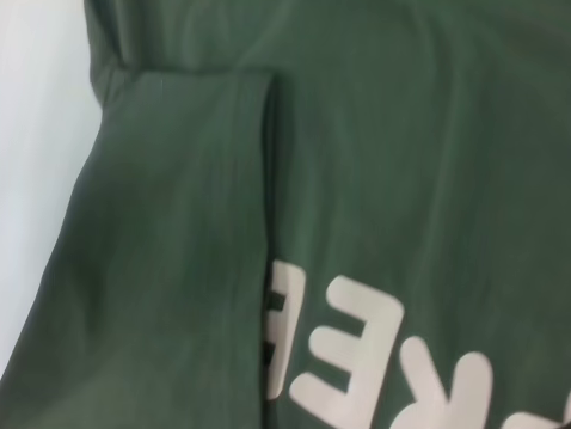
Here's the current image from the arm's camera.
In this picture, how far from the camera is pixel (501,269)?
23 cm.

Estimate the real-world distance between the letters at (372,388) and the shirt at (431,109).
10 cm.

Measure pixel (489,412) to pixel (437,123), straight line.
10 cm.

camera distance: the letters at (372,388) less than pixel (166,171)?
Yes.

